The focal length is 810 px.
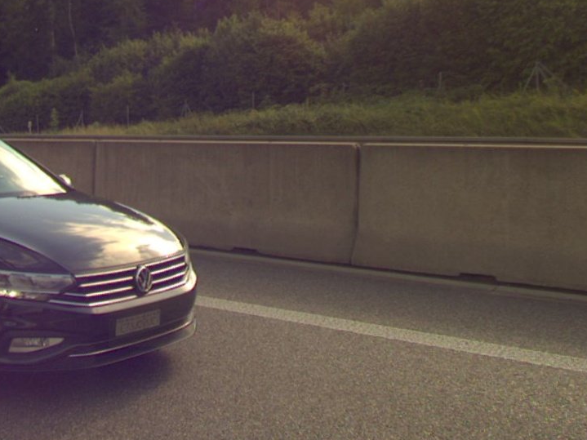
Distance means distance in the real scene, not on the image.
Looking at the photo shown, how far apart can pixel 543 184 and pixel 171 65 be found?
1572 inches

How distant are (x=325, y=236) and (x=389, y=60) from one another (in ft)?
101

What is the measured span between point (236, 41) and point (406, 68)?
9631 mm

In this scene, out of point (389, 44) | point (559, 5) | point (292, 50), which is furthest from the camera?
point (292, 50)

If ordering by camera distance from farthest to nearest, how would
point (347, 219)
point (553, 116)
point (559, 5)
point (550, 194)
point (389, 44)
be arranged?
1. point (389, 44)
2. point (559, 5)
3. point (553, 116)
4. point (347, 219)
5. point (550, 194)

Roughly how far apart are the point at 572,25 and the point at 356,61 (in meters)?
8.65

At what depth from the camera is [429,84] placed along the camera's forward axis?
3763 centimetres

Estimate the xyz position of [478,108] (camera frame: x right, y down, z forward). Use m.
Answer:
(6.28, -3.93, 30.83)

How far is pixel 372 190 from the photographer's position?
838 cm

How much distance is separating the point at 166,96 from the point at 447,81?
55.7ft

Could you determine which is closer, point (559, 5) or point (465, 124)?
point (465, 124)

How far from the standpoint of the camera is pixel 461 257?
26.0ft

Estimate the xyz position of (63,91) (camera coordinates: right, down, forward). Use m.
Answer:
(-14.34, -7.73, 49.70)

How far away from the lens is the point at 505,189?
25.8 ft

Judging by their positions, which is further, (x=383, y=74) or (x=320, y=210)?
(x=383, y=74)

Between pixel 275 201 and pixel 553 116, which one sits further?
pixel 553 116

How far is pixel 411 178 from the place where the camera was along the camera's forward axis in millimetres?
8200

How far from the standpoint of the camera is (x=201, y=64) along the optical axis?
1785 inches

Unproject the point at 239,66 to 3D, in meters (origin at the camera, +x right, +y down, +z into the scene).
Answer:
(-2.62, -7.43, 41.00)

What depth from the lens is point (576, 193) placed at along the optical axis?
7.59 meters

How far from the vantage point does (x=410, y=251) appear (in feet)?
26.7

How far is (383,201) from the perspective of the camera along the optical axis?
8315 millimetres

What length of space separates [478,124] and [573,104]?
2.91 m
